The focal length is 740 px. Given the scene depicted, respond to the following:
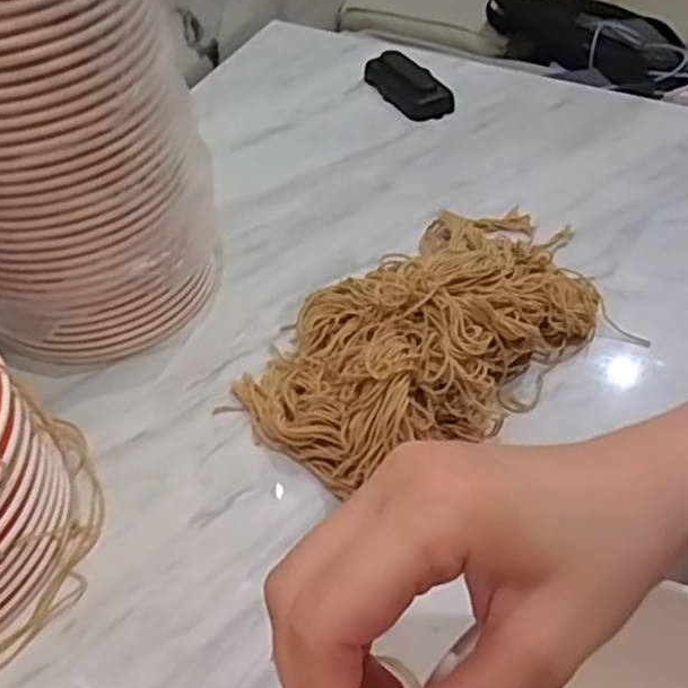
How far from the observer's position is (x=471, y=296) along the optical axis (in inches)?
18.22

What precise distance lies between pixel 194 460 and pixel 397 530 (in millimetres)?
301

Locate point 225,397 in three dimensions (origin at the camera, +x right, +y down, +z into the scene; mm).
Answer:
(-77, 35, 497)

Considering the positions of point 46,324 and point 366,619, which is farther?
point 46,324

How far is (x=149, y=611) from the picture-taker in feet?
1.342

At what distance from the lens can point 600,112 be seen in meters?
0.710

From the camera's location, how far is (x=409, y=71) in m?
0.738

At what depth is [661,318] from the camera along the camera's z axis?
519mm

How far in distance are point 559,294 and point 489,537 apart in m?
0.332

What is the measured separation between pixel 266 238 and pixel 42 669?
34.0 cm

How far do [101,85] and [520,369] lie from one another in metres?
0.307

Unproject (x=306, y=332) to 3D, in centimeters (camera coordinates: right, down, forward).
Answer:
(-2.4, -0.7, 50.1)

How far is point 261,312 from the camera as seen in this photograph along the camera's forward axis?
55.2 centimetres

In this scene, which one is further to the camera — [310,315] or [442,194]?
[442,194]

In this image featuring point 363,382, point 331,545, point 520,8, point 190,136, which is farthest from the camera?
point 520,8

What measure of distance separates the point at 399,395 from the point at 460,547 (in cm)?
21.8

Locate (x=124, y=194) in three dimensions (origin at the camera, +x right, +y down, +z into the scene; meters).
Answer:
(-0.127, -0.087, 0.447)

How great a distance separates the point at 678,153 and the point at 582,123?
95 mm

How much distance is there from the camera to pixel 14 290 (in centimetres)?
48.2

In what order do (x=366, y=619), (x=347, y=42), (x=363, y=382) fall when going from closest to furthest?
(x=366, y=619)
(x=363, y=382)
(x=347, y=42)

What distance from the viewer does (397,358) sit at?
41.3 centimetres

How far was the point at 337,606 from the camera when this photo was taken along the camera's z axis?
0.186 meters
